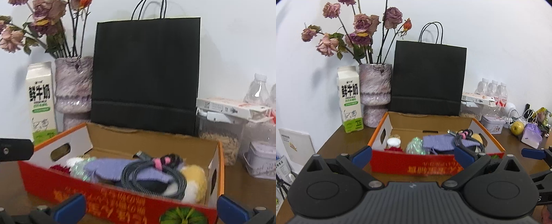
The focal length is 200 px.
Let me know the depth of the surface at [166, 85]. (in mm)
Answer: 421mm
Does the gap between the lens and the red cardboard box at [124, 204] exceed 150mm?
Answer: yes
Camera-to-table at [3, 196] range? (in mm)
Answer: 288mm
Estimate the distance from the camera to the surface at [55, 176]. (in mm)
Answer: 258mm
